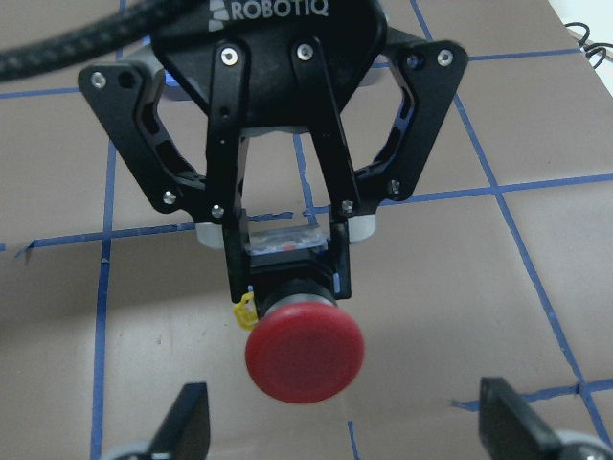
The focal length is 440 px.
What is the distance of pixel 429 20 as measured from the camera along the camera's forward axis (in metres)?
0.72

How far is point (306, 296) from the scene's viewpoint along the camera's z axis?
154 mm

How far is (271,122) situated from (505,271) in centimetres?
42.6

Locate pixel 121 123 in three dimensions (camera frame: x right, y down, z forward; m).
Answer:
(-0.070, -0.038, 0.162)

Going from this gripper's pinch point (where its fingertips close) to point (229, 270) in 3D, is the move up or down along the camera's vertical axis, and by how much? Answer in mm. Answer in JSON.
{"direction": "up", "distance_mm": 41}

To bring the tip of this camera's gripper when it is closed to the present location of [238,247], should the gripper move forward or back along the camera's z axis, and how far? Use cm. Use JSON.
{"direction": "forward", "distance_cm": 2.4}

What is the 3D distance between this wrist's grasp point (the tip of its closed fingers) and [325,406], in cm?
29.1

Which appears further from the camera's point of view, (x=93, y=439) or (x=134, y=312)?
(x=134, y=312)

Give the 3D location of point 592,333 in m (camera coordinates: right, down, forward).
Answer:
(0.300, 0.114, 0.472)

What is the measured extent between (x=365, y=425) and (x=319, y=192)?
0.27 m

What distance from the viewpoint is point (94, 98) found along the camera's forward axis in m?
0.16

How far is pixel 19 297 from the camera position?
0.47 metres

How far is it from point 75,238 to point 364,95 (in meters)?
0.42

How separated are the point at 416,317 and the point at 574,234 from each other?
0.23m

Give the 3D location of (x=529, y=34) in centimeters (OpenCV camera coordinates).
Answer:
(35.0, -31.2, 71.2)

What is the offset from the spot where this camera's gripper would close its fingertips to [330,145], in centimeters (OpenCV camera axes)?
(-0.4, -9.0, 0.2)

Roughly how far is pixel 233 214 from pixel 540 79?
2.127 ft

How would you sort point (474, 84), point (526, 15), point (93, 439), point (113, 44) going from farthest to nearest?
point (526, 15) > point (474, 84) > point (93, 439) > point (113, 44)

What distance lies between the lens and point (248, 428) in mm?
415

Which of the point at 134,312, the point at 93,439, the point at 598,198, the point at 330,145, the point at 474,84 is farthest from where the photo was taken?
the point at 474,84

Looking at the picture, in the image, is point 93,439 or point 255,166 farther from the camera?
point 255,166

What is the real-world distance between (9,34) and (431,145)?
75.9cm

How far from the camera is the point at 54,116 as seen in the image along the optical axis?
592mm

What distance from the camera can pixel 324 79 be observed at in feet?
0.49

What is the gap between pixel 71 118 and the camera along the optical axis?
0.59 meters

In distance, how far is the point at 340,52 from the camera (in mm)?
151

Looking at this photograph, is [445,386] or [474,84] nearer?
[445,386]
